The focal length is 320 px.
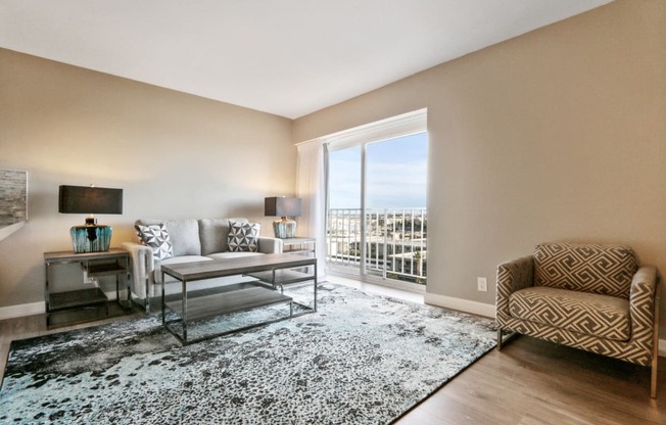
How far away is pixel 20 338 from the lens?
242cm

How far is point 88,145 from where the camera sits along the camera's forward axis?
347cm

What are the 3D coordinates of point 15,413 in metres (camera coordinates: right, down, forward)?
(-1.48, 0.94, 1.49)

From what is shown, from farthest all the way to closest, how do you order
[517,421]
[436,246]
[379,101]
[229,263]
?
[379,101], [436,246], [229,263], [517,421]

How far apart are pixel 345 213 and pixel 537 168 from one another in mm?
2876

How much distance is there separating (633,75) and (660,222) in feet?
3.46

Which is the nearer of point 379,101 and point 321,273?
point 379,101

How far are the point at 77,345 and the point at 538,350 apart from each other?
326 centimetres

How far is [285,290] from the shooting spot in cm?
385

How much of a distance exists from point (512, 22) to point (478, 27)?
0.26 m

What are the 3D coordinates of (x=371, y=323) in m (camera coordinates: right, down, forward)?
(0.33, 0.95, 2.75)

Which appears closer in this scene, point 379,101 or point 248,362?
point 248,362

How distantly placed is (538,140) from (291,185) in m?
3.63

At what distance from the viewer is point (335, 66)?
3406 mm

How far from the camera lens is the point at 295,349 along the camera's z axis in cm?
221

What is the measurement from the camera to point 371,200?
4574 mm

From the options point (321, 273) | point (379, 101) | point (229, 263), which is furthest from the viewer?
point (321, 273)

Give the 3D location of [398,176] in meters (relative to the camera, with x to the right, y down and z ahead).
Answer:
(0.88, -0.49, 4.29)

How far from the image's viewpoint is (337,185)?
5.11 metres

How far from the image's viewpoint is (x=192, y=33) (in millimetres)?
2762

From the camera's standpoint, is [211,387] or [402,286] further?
[402,286]

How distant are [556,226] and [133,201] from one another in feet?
14.3

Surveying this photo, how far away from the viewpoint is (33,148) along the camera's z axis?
3174 millimetres
